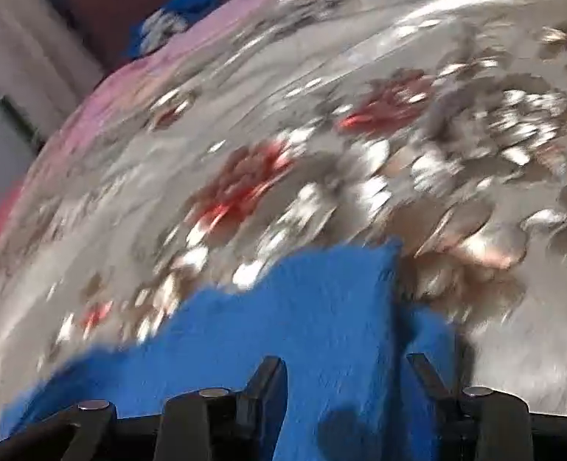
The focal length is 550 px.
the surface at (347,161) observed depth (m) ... 0.349
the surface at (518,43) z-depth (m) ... 0.322
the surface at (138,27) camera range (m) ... 2.011
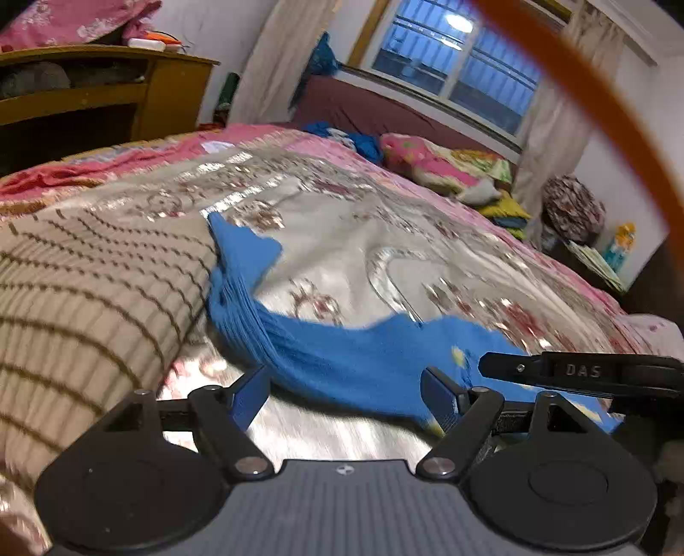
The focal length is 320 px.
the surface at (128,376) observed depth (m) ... 0.125
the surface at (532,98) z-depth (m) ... 1.759
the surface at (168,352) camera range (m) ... 0.165
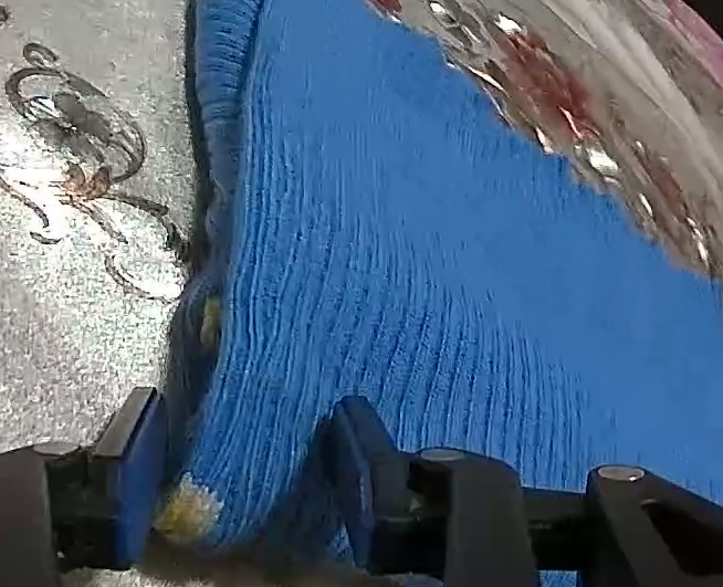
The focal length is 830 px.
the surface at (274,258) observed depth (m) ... 0.171
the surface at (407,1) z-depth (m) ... 0.408
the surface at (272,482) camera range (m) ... 0.149
